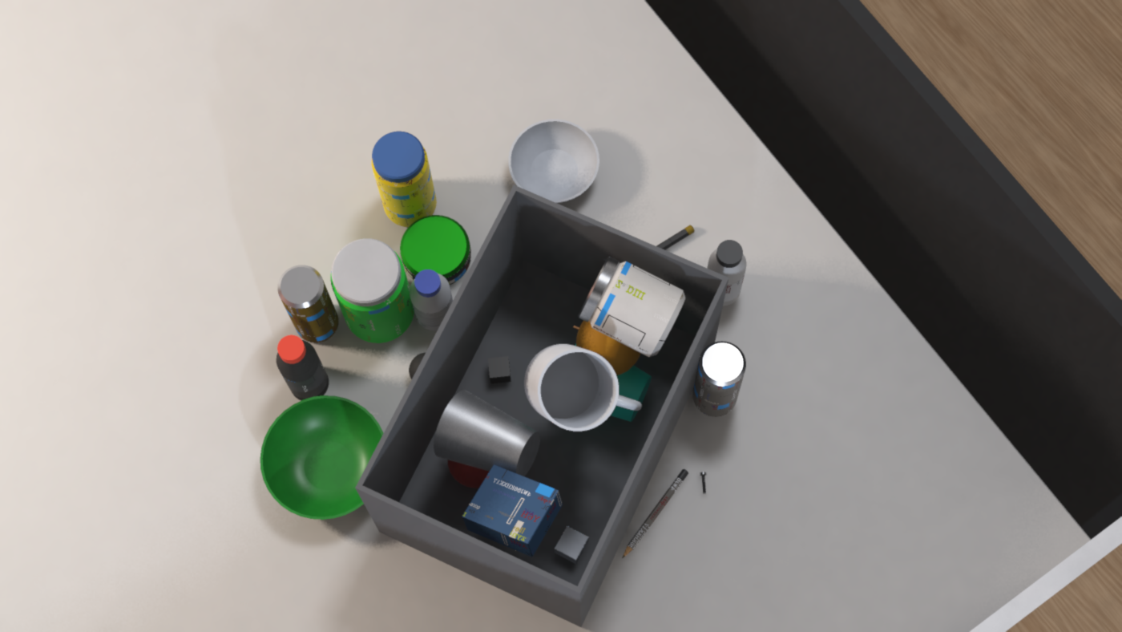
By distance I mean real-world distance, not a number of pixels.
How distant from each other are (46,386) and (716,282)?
0.819 metres

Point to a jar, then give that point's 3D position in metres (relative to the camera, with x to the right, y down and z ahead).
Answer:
[632, 306], at (0.077, -0.010, 1.871)

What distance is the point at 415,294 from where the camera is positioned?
203.2 cm

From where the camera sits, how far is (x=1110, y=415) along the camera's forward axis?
79.57 inches

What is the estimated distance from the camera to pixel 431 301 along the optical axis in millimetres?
2028

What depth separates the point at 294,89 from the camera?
221.8 cm

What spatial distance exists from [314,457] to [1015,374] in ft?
2.885

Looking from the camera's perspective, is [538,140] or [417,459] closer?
[417,459]

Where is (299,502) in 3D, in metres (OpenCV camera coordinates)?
(-0.304, 0.217, 2.023)

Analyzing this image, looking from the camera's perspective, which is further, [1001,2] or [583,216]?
[1001,2]

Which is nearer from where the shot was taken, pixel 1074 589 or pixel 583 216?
pixel 583 216

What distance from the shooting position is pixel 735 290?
6.794 feet

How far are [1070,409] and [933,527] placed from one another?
245mm

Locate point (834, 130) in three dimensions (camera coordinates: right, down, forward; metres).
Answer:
(0.352, -0.238, 2.236)

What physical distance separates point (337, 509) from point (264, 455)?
0.346ft

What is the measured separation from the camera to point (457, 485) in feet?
6.699

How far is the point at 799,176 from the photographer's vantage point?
244.4cm

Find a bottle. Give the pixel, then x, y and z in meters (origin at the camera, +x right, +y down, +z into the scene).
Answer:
(730,267), at (0.196, -0.056, 2.009)

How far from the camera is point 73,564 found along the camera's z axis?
2.022 m
